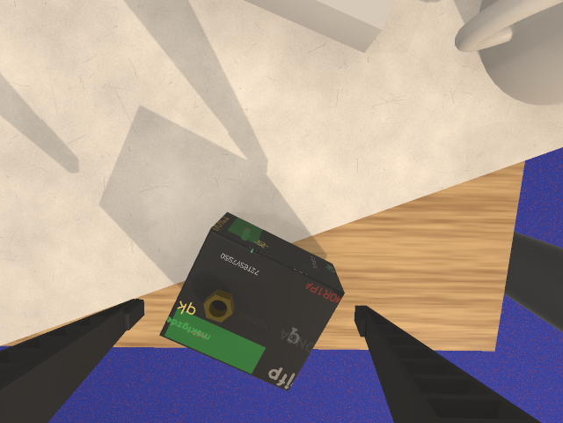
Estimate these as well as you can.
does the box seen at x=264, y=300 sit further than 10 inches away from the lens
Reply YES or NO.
NO
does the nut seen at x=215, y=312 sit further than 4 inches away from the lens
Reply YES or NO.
YES
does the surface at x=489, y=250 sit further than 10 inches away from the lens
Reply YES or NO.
NO
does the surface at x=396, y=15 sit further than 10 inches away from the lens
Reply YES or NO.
NO
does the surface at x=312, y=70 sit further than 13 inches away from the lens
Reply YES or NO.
NO
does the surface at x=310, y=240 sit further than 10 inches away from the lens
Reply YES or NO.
NO
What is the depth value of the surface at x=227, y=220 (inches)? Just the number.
7.1
